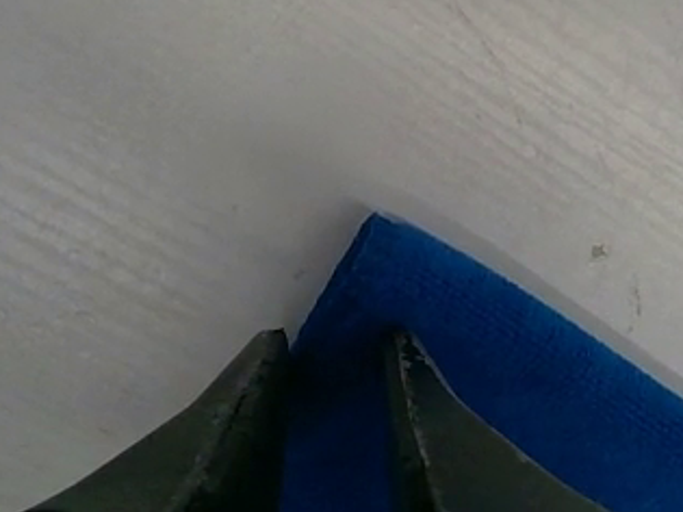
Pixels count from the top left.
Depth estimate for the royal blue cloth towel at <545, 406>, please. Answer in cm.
The range from the camera to the royal blue cloth towel at <545, 406> is 16.0 centimetres.
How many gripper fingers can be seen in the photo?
There are two gripper fingers.
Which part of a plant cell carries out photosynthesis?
The chloroplast
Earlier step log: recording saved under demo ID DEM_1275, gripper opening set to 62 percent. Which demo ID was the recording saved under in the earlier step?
DEM_1275
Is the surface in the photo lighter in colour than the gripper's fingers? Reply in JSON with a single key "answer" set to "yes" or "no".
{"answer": "yes"}
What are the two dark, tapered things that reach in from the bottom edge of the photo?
Gripper fingers
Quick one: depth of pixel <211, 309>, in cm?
The distance between the lens and pixel <211, 309> is 15.8 centimetres.
